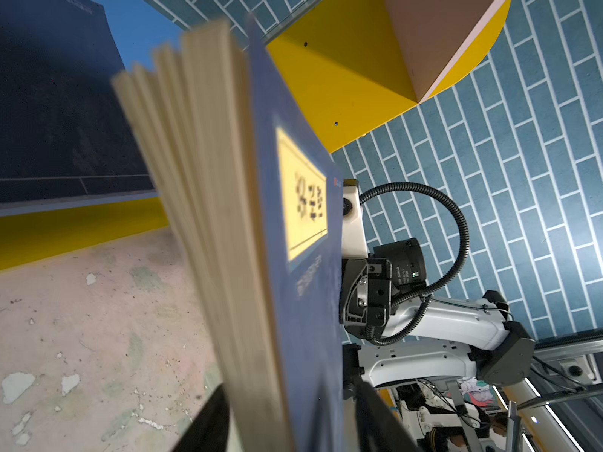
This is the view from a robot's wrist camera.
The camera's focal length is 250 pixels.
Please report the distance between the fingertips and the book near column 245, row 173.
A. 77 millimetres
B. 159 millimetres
A. 77 millimetres
